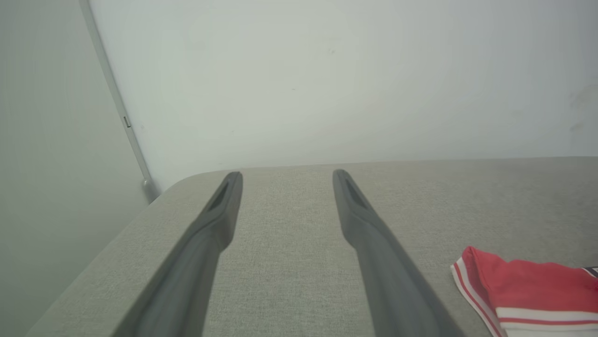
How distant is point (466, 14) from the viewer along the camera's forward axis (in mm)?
556

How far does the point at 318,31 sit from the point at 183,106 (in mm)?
462

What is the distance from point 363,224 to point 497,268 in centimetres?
24.1

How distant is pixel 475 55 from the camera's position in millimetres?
592

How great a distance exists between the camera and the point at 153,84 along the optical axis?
2.243ft

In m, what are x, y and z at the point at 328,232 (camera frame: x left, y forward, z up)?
(-0.041, 0.322, -0.101)

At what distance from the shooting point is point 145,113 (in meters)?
0.728

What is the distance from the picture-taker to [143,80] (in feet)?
2.233

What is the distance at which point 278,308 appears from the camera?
232mm

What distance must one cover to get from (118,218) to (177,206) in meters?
0.432

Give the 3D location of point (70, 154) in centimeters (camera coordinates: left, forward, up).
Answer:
(58.0, 55.3, 1.6)

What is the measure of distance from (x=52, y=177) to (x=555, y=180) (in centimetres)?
105.8

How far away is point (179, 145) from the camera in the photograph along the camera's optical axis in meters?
0.772

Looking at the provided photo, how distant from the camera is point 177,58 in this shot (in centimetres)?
64.8

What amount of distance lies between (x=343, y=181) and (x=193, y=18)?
70.5cm

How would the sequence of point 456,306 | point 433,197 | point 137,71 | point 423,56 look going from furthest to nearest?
point 137,71 → point 423,56 → point 433,197 → point 456,306

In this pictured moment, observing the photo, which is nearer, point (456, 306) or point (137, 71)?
point (456, 306)

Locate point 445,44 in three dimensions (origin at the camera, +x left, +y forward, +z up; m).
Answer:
(-0.383, 0.587, 0.305)

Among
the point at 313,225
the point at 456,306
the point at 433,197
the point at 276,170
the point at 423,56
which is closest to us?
the point at 456,306

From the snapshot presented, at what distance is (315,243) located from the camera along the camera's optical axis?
30.6cm

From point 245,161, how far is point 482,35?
0.760 m

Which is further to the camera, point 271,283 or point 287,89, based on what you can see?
point 287,89

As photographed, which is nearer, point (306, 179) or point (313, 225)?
point (313, 225)
